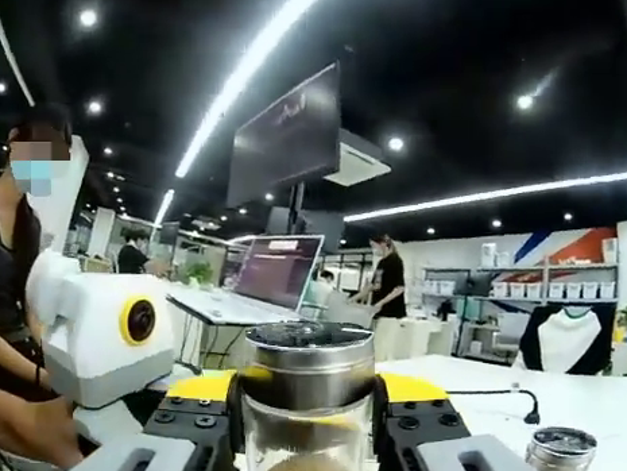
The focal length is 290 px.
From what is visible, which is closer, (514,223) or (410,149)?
(410,149)

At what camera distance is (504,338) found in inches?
130.12

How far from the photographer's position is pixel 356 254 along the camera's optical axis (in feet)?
19.249

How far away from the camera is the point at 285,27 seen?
5.065 ft

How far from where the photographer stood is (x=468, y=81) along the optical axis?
211.7 cm

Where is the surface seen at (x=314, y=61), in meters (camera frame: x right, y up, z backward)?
(0.021, 1.644, -2.332)

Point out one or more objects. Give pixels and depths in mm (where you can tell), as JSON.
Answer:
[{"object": "open laptop", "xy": [270, 277], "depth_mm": 863}, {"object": "bottle", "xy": [310, 429], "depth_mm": 79}, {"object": "small steel cap", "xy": [560, 452]}, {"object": "seated person", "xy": [0, 274]}]

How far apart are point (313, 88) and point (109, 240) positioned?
6.433m

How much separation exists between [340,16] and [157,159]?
13.731 feet

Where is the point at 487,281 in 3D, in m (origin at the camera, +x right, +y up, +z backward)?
(2.313, -0.585, -3.247)

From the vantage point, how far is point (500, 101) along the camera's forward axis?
7.195ft

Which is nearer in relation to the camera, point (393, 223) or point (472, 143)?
point (472, 143)

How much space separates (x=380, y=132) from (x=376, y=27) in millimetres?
1522

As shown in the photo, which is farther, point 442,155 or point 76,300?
point 442,155

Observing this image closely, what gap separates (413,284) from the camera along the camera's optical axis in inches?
220.43

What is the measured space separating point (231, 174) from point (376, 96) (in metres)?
2.192

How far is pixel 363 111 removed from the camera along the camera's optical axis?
2.937 metres

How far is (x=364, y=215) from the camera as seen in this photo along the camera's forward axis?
516.6 cm
